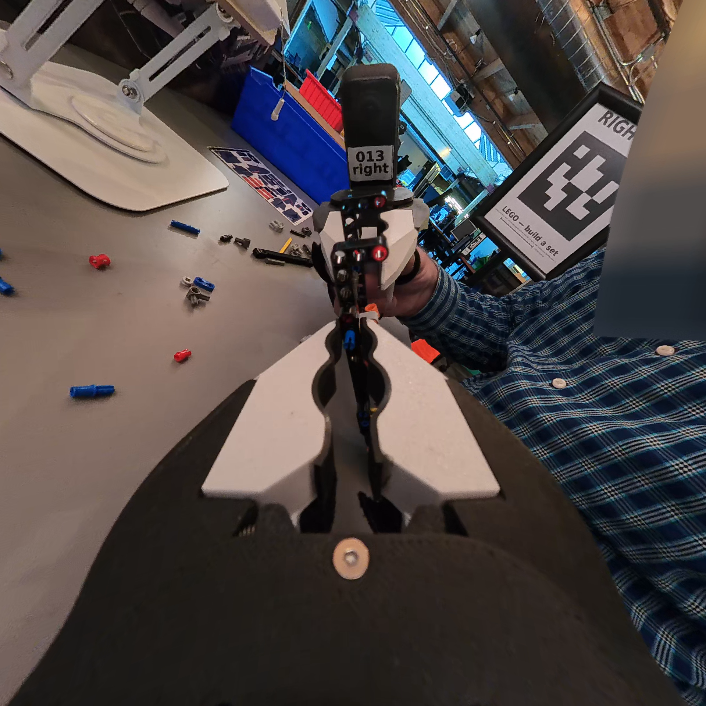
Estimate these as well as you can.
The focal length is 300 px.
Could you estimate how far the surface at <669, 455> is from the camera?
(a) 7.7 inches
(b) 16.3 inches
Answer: (a) 7.7 inches
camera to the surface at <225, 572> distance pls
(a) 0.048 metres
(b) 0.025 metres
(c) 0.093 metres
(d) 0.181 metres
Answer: (a) 0.048 metres
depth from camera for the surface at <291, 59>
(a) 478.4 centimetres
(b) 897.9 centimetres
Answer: (a) 478.4 centimetres
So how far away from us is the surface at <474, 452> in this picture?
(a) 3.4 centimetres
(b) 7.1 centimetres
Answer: (b) 7.1 centimetres
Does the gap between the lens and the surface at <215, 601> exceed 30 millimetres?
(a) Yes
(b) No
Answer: (a) Yes
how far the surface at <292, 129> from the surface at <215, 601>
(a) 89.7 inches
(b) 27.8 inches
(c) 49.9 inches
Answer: (b) 27.8 inches
